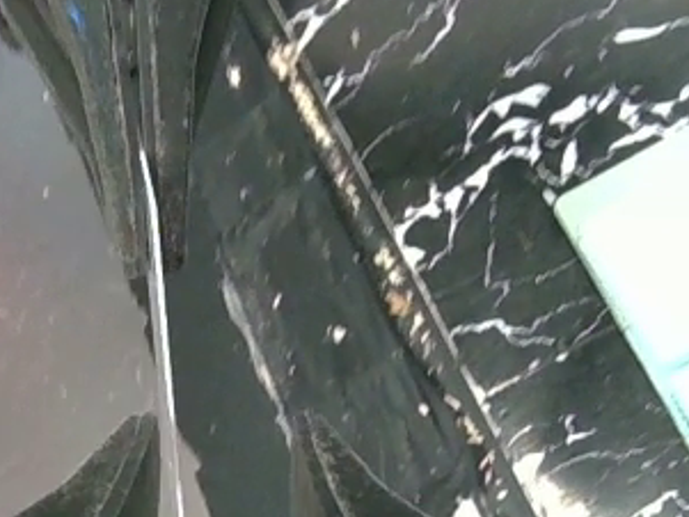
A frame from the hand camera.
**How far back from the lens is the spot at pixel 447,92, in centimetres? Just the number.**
40.8

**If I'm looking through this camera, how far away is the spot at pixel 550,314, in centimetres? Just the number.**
36.8

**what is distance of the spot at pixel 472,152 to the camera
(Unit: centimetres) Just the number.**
39.7

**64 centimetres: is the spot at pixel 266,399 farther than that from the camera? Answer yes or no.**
no

